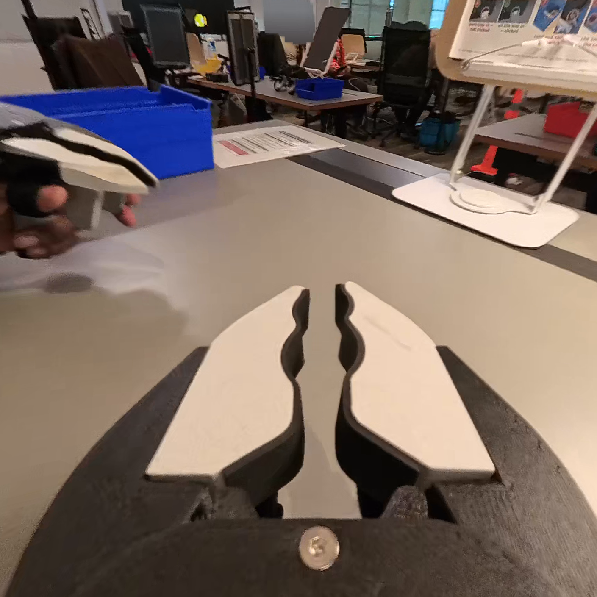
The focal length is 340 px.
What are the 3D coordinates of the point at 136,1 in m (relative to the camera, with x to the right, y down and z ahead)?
(-2.152, -4.004, 4.998)

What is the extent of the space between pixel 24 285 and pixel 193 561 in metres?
0.394

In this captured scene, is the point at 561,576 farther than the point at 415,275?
No

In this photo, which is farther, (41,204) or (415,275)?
(415,275)

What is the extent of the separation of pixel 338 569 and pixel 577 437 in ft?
0.793

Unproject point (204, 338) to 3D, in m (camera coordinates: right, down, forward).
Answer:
(-0.075, 0.033, 0.287)

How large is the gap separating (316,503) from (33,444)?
0.175 m

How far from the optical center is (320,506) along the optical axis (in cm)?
18.1

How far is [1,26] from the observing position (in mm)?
5360

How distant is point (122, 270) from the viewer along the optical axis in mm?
370

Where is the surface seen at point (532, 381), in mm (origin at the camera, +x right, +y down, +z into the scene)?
(177, 62, 240)

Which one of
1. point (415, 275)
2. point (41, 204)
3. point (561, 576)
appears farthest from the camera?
point (415, 275)

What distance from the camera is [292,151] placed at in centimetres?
70.4

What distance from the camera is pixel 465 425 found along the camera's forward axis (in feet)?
0.225

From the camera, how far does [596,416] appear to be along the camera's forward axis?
21.4 centimetres

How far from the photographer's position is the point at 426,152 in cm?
379.0

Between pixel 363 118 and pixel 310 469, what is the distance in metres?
4.981

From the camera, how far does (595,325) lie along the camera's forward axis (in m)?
0.283

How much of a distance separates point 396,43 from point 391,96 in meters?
0.445

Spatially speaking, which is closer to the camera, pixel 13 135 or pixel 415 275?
pixel 13 135

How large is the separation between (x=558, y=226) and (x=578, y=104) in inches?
63.68

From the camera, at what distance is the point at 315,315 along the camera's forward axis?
306 millimetres

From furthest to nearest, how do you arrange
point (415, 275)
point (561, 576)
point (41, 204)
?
point (415, 275), point (41, 204), point (561, 576)
